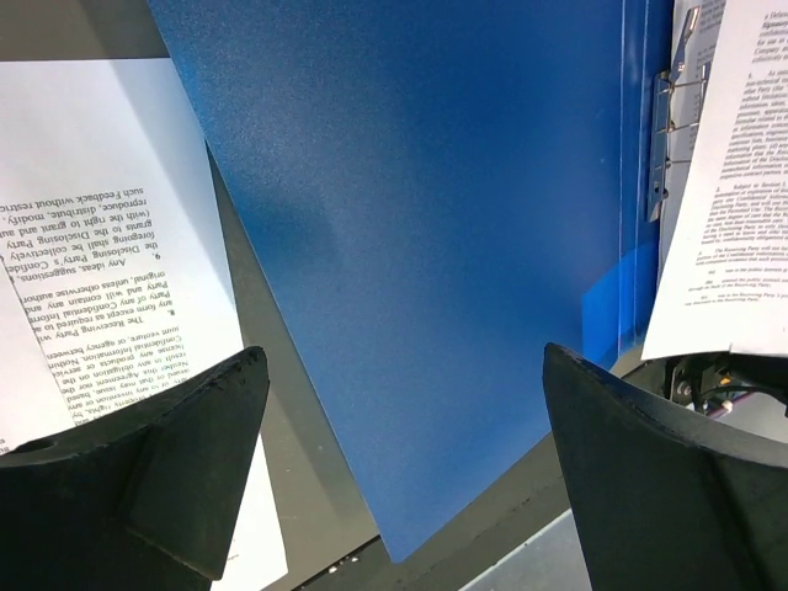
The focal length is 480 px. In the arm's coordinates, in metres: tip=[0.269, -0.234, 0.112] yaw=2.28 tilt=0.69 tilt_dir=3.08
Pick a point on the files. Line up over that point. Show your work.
Files: pixel (111, 259)
Where the gripper would land: (323, 285)
Error right in the picture ≈ -0.077 m
Error up in the picture ≈ 0.019 m
Picture right, in the arm's axes = (cos(yaw), sin(yaw)) = (cos(2.28), sin(2.28)) = (-0.651, 0.759)
Picture up, in the arm's axes = (-sin(yaw), cos(yaw)) = (-0.759, -0.651)
Move = error right × picture right + error up × picture up = -0.077 × (-0.651, 0.759) + 0.019 × (-0.759, -0.651) = (0.036, -0.071) m
New position = tip + move = (0.269, -0.234) + (0.036, -0.071) = (0.305, -0.305) m
Length of the move = √(0.036² + (-0.071)²) = 0.080 m
Lined up before moving (within 0.02 m)? 0.080 ≥ 0.02, so no
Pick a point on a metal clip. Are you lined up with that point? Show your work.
Metal clip: pixel (665, 136)
Where the gripper would land: (323, 285)
Error right in the picture ≈ 0.237 m
Error up in the picture ≈ 0.050 m
Picture right, in the arm's axes = (cos(yaw), sin(yaw)) = (cos(2.28), sin(2.28)) = (-0.651, 0.759)
Picture up, in the arm's axes = (-sin(yaw), cos(yaw)) = (-0.759, -0.651)
Move = error right × picture right + error up × picture up = 0.237 × (-0.651, 0.759) + 0.050 × (-0.759, -0.651) = (-0.192, 0.147) m
New position = tip + move = (0.269, -0.234) + (-0.192, 0.147) = (0.077, -0.087) m
Length of the move = √((-0.192)² + 0.147²) = 0.242 m
Lined up (within 0.02 m)? 0.242 ≥ 0.02, so no
